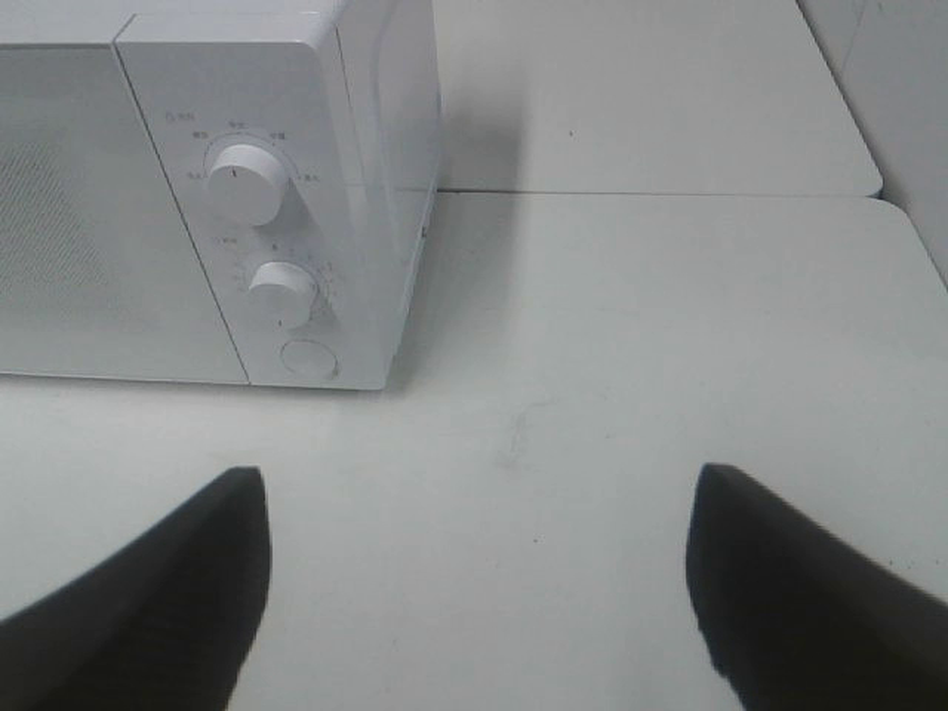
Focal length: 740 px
### Assuming grippers parked at each side edge of the image and the closer one picks things up, will the left gripper pick up the round button at <248, 181>?
(A) no
(B) yes
B

### Where would you grab the round button at <248, 181>, its right or left side, to pull it in toward the middle of the image?
(A) right
(B) left
A

### If the camera swivels sideways, in which direction, right or left, is the microwave at <218, 163> lost before it is ever centred?
(A) left
(B) right
B

